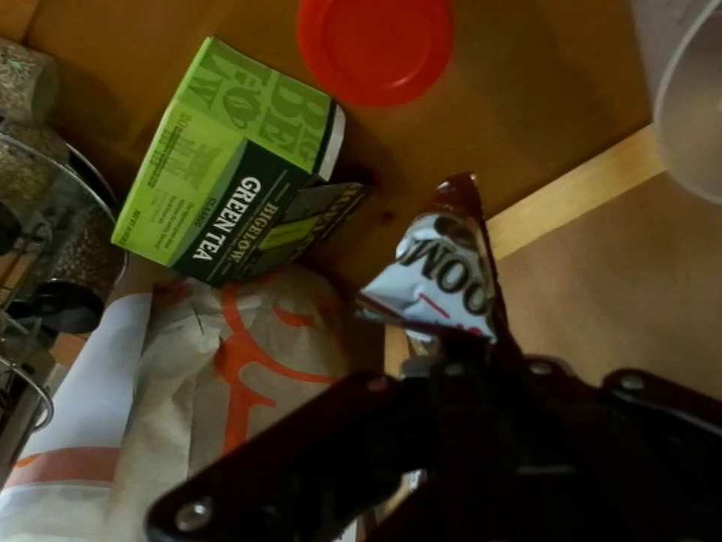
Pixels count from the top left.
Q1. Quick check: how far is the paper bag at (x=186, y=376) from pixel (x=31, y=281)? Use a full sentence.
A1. The paper bag at (x=186, y=376) and pixel (x=31, y=281) sit about 12.1 centimeters from each other.

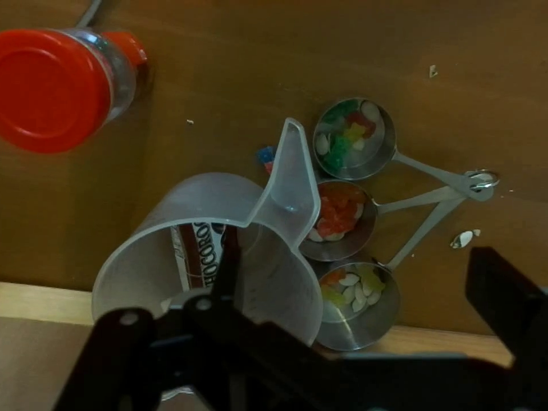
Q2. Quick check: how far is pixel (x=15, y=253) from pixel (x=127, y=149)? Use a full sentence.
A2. Pixel (x=15, y=253) and pixel (x=127, y=149) sit about 14.0 centimeters from each other.

